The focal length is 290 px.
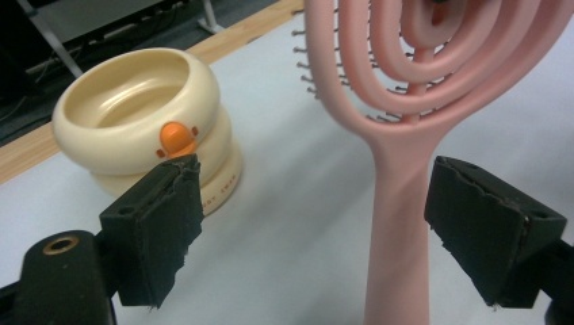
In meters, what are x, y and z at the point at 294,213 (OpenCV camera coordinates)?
(0.006, 0.038, 0.224)

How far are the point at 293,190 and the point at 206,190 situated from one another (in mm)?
68

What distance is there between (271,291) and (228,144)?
104 mm

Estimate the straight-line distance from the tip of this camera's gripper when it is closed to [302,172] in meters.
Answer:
0.134

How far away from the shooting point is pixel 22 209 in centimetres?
25.4

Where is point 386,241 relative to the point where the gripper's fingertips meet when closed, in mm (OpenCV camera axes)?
(32, 25, 9)

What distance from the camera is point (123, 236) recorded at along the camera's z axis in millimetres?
64

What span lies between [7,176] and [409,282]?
39.4 centimetres

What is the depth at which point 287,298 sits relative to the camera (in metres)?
0.186

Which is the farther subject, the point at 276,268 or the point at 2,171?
the point at 2,171

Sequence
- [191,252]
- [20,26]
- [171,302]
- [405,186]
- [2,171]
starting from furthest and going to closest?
1. [20,26]
2. [2,171]
3. [191,252]
4. [171,302]
5. [405,186]

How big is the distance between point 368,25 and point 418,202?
6.4 centimetres

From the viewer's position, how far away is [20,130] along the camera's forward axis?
4.386 feet

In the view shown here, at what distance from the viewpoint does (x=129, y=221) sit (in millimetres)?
63

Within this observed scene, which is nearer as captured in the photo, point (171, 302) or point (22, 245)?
point (171, 302)

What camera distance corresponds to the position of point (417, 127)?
0.333 ft

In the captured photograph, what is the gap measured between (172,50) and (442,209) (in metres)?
0.189

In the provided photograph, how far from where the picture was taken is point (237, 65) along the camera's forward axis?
35.9 cm

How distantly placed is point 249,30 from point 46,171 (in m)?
0.323

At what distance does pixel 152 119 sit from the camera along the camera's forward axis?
159 millimetres

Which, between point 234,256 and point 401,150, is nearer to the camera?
point 401,150

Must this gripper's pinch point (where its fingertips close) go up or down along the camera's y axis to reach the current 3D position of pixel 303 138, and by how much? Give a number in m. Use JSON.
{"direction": "up", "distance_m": 0.030}

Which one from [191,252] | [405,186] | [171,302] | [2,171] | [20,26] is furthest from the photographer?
[20,26]

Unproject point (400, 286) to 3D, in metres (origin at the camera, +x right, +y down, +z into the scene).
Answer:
(0.049, 0.053, 0.126)

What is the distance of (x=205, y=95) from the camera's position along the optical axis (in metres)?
0.178

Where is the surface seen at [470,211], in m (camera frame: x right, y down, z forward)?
(0.049, 0.013, 0.077)

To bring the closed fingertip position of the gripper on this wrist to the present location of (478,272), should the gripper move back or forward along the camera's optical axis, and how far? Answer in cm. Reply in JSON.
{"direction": "back", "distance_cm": 3.8}
